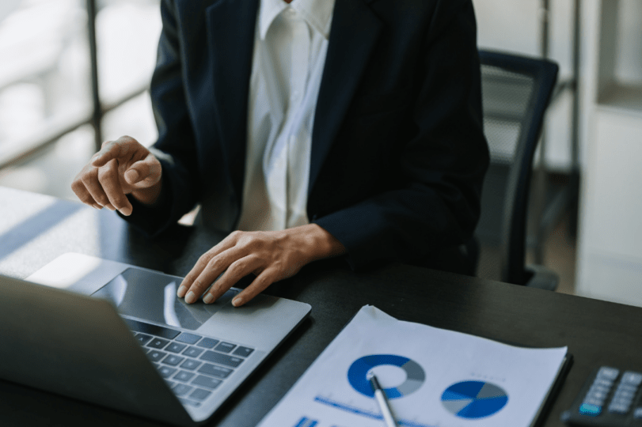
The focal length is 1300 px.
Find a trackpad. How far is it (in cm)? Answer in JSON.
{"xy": [157, 299], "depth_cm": 146.8}
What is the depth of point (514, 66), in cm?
189.8
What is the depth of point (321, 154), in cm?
171.0
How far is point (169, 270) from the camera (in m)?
1.551
